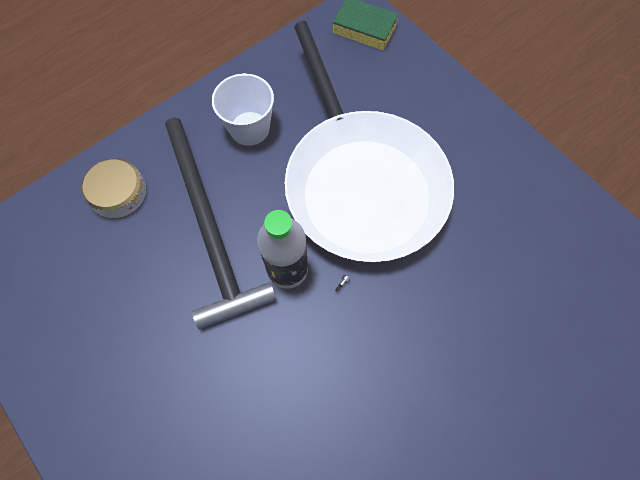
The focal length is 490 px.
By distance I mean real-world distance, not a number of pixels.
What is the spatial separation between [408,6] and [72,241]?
1409 mm

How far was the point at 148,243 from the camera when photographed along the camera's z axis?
0.71 metres

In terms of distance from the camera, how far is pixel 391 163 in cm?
75.8

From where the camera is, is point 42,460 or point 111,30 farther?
point 111,30

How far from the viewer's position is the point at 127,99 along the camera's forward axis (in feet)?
5.05

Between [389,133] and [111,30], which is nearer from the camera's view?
[389,133]

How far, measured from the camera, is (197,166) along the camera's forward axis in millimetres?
761

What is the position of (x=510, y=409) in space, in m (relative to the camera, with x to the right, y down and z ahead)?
(0.244, 0.217, 0.632)

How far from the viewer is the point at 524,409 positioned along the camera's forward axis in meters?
0.63

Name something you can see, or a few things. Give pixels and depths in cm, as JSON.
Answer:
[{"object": "pan", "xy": [366, 178], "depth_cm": 74.8}, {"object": "bottle", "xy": [283, 249], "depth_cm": 56.9}]

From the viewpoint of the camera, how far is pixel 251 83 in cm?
74.2

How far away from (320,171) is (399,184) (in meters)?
0.12

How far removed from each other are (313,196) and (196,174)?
0.578 feet

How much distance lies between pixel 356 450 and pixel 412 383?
0.11 metres

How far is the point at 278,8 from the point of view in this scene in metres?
1.67

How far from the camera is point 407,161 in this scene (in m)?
0.76

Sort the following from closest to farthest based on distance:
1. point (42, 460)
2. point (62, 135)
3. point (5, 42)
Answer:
point (42, 460)
point (62, 135)
point (5, 42)

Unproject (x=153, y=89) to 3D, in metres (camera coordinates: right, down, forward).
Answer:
(-0.524, -0.473, 1.553)
